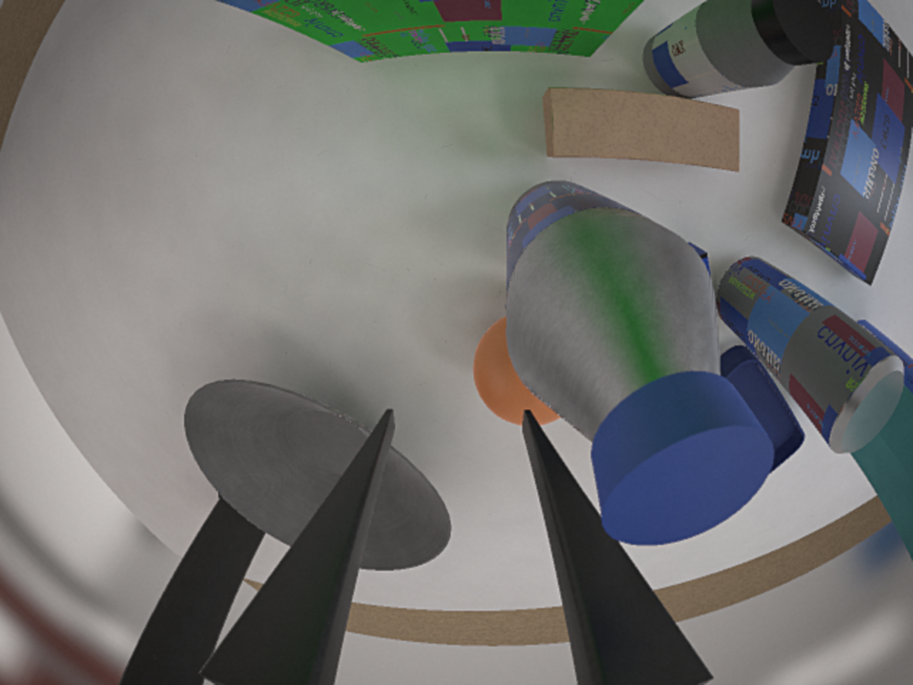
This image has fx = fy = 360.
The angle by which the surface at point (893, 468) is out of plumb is 0°.
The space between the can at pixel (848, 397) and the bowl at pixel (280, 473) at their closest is 21 cm.
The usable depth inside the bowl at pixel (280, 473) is 7 cm.
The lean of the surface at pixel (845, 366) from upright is 0°.
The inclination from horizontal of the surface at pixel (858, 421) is 1°.
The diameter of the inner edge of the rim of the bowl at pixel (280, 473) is 24 cm.
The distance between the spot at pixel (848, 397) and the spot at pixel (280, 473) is 42 cm.
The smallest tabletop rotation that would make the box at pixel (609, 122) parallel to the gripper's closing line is 6°.
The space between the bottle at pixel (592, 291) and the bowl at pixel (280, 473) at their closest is 11 cm.
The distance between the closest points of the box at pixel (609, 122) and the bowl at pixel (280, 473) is 17 cm.
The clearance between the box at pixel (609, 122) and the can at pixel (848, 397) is 6 cm.
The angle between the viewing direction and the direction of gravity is 31°.
